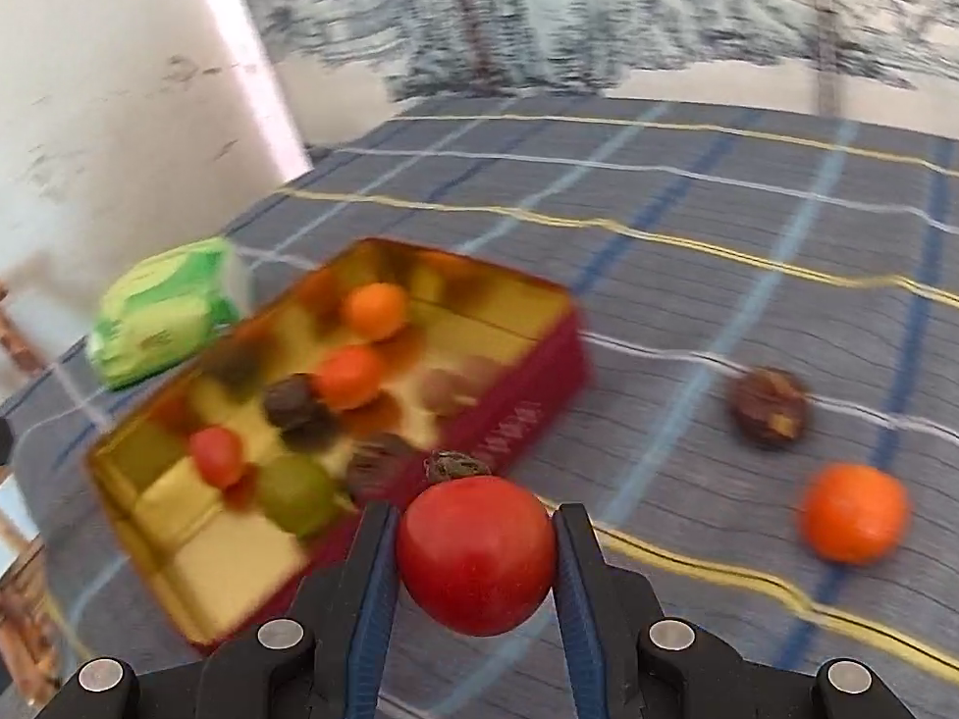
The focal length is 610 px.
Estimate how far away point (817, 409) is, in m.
0.259
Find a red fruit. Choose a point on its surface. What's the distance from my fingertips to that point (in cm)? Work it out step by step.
Where the fingertips would meet: at (476, 528), depth ≈ 12.9 cm
Red fruit: at (477, 553), depth ≈ 10.5 cm
Forward = object depth − fingertip depth = 10.5 − 12.9 = -2.4 cm
Right of the fingertips ≈ 0.0 cm
Down from the fingertips ≈ -0.2 cm
Total distance = √(forward² + right² + down²) = √((-2.4)² + 0.0² + (-0.2)²) = 2.4 cm
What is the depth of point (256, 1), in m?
0.953
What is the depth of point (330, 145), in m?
1.139
